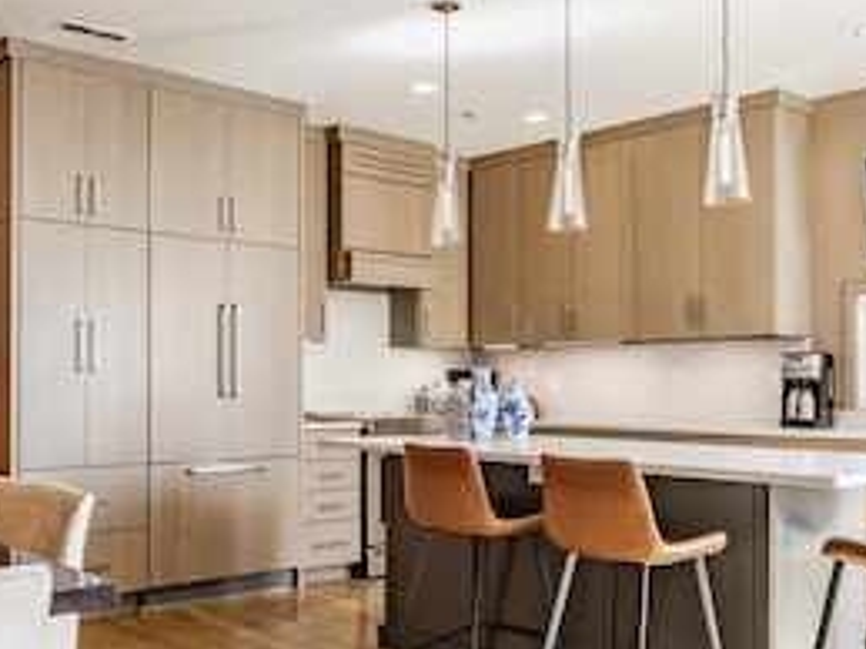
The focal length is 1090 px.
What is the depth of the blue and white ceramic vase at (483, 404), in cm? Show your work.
Edge pixels: (485, 366), (483, 441)
True size ~ 28.5 cm
Size in the image = sqrt((485 - 483)**2 + (441 - 366)**2) = 75 px
Depth = focal length * true size / size in the image = 1090 * 28.5 / 75 = 414.2 cm
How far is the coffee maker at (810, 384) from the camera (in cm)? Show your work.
Edge pixels: (807, 350), (807, 427)
True size ~ 37.5 cm
Size in the image = 427 - 350 = 77 px
Depth = focal length * true size / size in the image = 1090 * 37.5 / 77 = 530.8 cm
